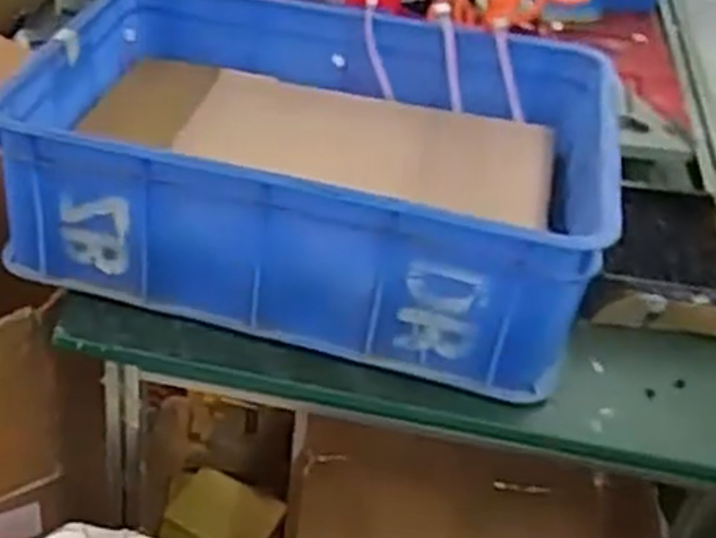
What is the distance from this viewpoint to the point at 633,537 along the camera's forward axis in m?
1.248

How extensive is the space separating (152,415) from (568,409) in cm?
96.7

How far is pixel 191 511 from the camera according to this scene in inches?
60.75

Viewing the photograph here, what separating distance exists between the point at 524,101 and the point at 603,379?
0.362 m

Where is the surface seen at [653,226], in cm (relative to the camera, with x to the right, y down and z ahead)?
(33.6, -5.0, 118.7)

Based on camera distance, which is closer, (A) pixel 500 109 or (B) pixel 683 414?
(B) pixel 683 414

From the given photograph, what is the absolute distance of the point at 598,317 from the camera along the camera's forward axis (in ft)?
3.509

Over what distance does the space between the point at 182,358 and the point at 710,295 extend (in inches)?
21.21

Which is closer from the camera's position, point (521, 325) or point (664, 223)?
point (521, 325)

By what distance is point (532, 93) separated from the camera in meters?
1.186

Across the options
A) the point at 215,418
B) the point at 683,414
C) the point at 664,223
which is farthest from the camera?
the point at 215,418

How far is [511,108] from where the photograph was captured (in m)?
1.199

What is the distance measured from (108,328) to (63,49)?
1.086 ft

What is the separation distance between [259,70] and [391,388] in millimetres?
487

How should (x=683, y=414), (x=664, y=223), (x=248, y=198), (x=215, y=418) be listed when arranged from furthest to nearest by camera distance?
(x=215, y=418) → (x=664, y=223) → (x=683, y=414) → (x=248, y=198)

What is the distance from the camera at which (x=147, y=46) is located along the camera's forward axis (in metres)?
1.216

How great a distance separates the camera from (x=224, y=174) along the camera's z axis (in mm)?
859

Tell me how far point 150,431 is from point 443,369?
88.9 cm

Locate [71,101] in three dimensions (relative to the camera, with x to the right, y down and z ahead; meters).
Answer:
(-0.332, -0.195, 1.065)

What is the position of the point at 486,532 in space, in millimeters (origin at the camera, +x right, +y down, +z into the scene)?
(159, 338, 1276)

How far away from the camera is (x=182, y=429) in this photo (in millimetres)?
1664

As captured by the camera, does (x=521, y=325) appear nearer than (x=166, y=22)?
Yes

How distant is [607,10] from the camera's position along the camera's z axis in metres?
1.729
